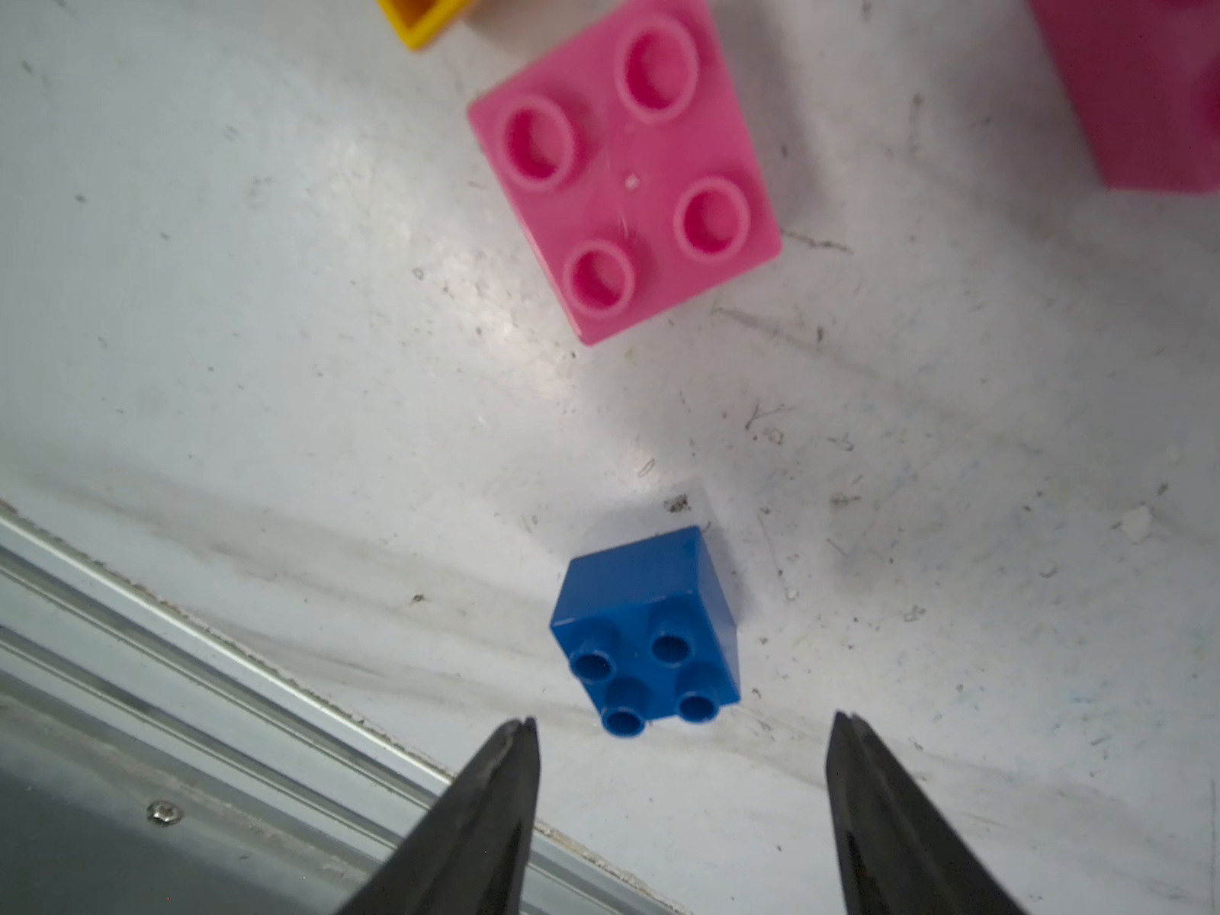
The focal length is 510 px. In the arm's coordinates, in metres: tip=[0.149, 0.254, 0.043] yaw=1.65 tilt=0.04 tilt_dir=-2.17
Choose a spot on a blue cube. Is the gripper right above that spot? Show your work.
Blue cube: pixel (650, 627)
Spot straight below the gripper: (685, 708)
Gap right in the image ≈ -0.006 m
Gap up in the image ≈ 0.020 m
Image right, in the arm's axes = (cos(yaw), sin(yaw)) = (cos(1.65), sin(1.65)) = (-0.079, 0.997)
Image up, in the arm's axes = (-sin(yaw), cos(yaw)) = (-0.997, -0.079)
Move = gap right × image right + gap up × image up = -0.006 × (-0.079, 0.997) + 0.020 × (-0.997, -0.079) = (-0.019, -0.008) m
Goal = tip + move = (0.149, 0.254) + (-0.019, -0.008) = (0.130, 0.246) m
Length of the move = √((-0.019)² + (-0.008)²) = 0.021 m
Lined up (within 0.02 m)? 0.021 ≥ 0.02, so no
